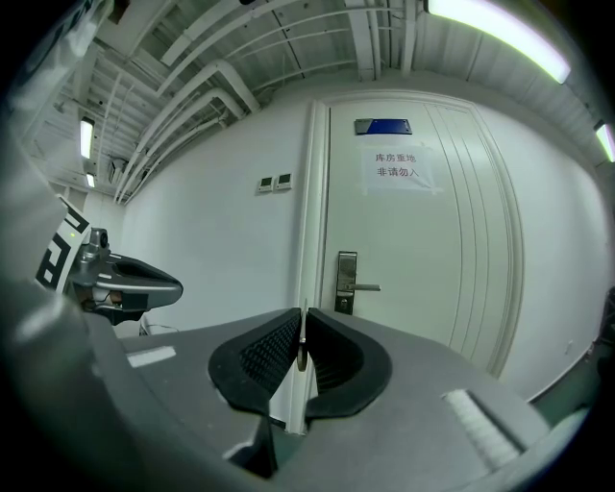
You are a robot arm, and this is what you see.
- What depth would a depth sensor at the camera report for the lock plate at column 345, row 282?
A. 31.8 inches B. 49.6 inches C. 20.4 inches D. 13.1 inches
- C. 20.4 inches
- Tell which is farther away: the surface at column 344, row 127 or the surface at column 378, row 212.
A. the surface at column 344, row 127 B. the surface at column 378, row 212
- A. the surface at column 344, row 127
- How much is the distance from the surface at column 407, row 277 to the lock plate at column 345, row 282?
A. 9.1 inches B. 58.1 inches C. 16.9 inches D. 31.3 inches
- A. 9.1 inches
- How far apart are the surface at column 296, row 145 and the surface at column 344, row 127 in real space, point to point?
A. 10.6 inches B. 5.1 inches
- A. 10.6 inches
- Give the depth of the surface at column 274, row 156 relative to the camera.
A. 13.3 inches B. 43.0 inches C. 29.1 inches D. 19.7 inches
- C. 29.1 inches
